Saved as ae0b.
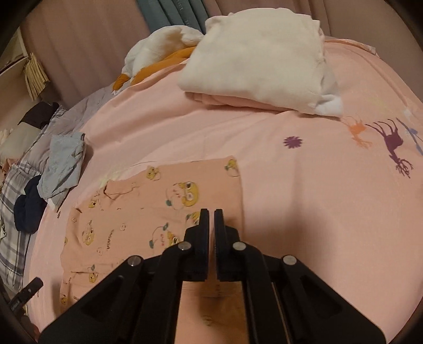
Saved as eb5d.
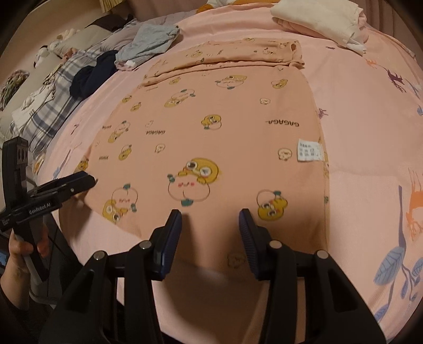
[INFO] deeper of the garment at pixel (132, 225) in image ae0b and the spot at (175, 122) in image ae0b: The spot at (175, 122) in image ae0b.
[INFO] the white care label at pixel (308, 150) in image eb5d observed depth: 0.12 m.
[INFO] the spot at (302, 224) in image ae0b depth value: 0.13 m.
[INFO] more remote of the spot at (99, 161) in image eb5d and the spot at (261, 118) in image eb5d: The spot at (99, 161) in image eb5d.
